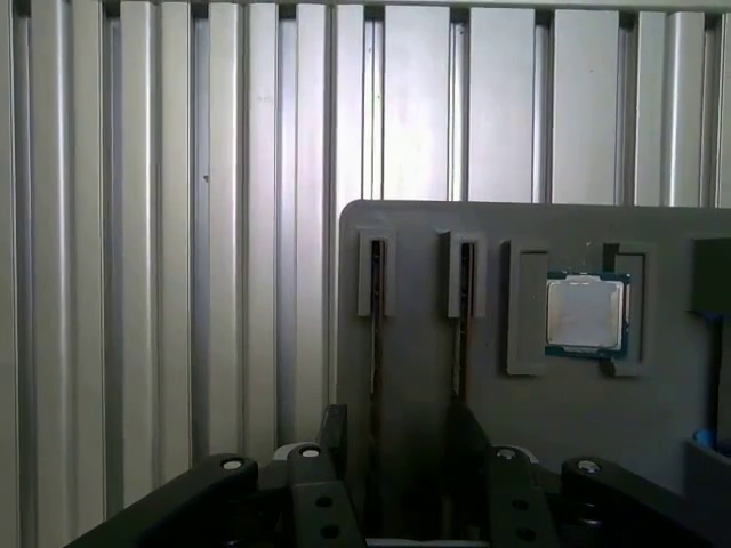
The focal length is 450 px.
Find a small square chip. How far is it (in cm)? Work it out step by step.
Position in the image: (587, 305)
Endpoints: (586, 357), (588, 273)
Apparent span = √((588 − 586)² + (357 − 273)²) = 84 px
True span ≈ 3.7 cm
Depth = focal length × true span ÷ apparent span = 450 × 3.7 ÷ 84 = 19.8 cm
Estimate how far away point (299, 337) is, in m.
0.208
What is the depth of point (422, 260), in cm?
19.8
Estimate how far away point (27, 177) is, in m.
0.204
